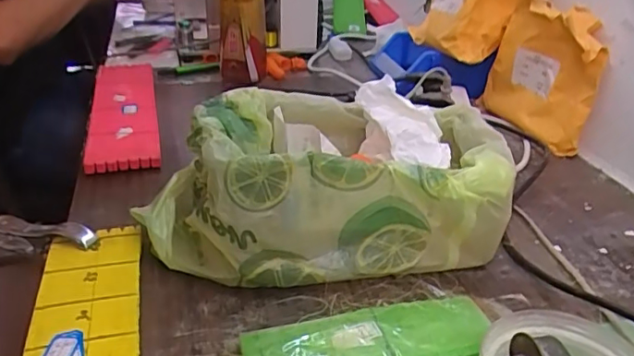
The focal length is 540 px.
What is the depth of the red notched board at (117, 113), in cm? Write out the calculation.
Edges: (121, 65), (121, 171)
Real size ≈ 14.4 cm
Size in pixels = 171 - 65 = 106 px
Distance from the camera = focal length * real size / size in pixels = 540 * 14.4 / 106 = 73.4 cm
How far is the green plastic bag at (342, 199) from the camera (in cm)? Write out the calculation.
Edges: (129, 211), (500, 242)
Real size ≈ 32.6 cm
Size in pixels = sqrt((500 - 129)^2 + (242 - 211)^2) = 372 px
Distance from the camera = focal length * real size / size in pixels = 540 * 32.6 / 372 = 47.3 cm
